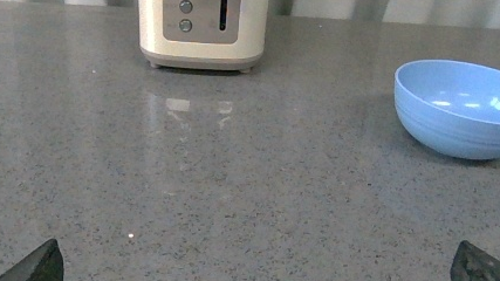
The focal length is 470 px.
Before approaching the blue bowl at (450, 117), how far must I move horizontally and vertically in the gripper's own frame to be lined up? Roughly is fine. right 182 mm, down 86 mm
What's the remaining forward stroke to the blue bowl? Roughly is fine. 256 mm
